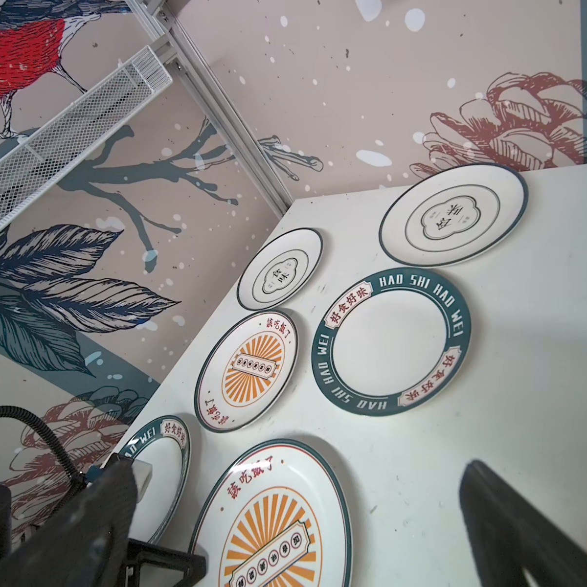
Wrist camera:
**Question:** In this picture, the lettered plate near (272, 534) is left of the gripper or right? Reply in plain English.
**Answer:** From the hand's current position, the lettered plate near (272, 534) is to the left.

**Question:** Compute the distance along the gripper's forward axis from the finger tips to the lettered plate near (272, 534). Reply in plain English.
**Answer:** Looking down the gripper's axis, the fingertips are behind the lettered plate near (272, 534) by 12.1 cm.

